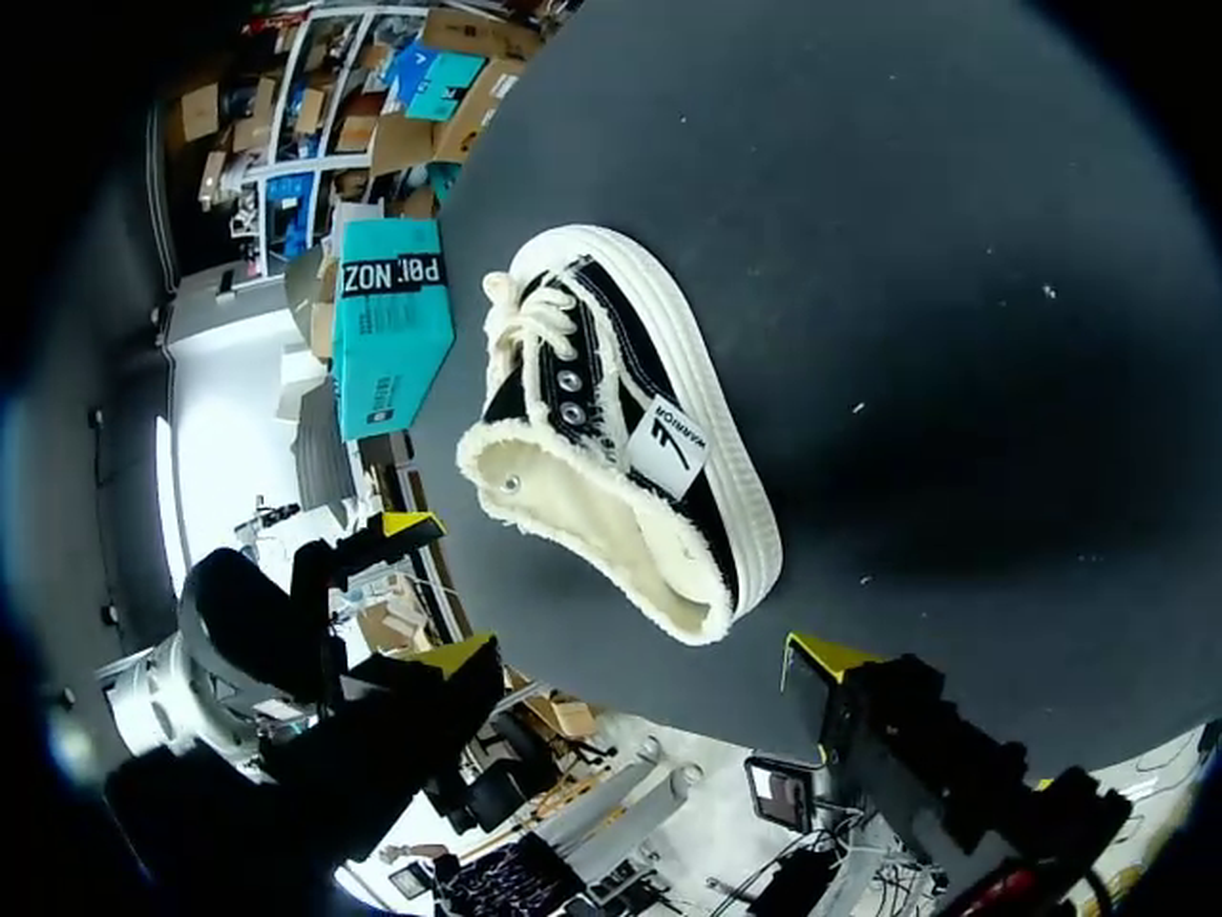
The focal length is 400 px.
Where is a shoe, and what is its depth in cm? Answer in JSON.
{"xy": [611, 459], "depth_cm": 15.9}
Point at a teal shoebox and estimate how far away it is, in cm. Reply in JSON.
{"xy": [390, 325], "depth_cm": 38.2}
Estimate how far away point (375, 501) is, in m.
1.26
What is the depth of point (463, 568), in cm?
62.7
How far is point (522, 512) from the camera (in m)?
0.21
